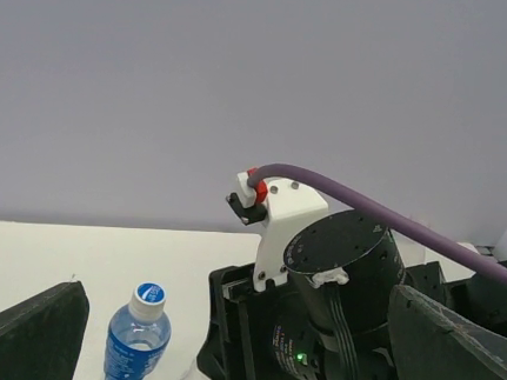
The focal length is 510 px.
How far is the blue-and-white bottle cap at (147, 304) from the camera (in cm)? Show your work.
Actual size ≈ 3.5 cm
Endpoints: (140, 320), (157, 284)
Size in the image = √((157 − 140)² + (320 − 284)²) = 40 px
Distance from the camera = focal length × actual size / size in the image = 510 × 3.5 / 40 = 44.6 cm
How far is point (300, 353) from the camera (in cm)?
31.3
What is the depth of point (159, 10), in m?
0.650
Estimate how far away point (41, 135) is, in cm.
72.4
